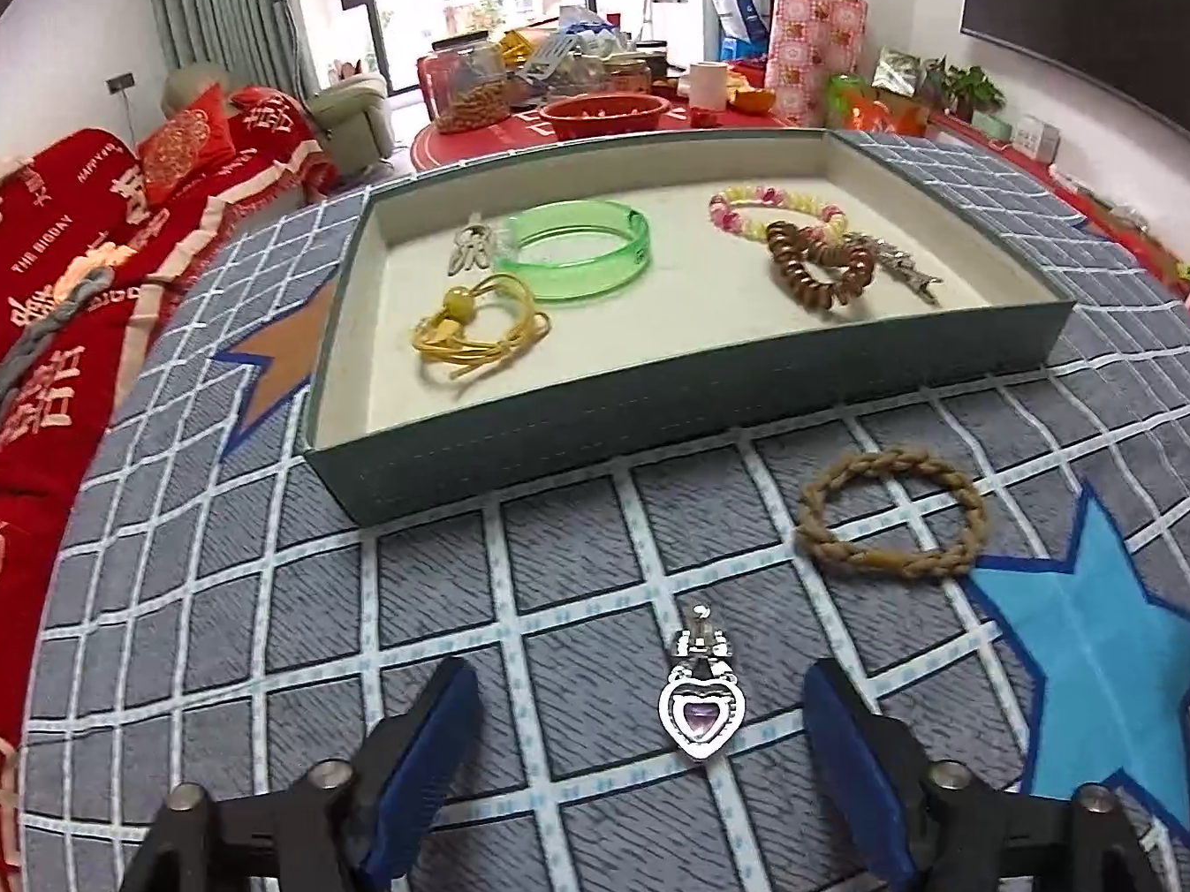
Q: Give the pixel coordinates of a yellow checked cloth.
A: Not in this picture
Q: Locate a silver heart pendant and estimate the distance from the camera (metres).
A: (702, 703), 0.117 m
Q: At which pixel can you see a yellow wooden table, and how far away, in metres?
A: Yellow wooden table not found
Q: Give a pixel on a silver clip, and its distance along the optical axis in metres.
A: (894, 263), 0.213 m
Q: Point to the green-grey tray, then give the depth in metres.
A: (695, 368), 0.138 m
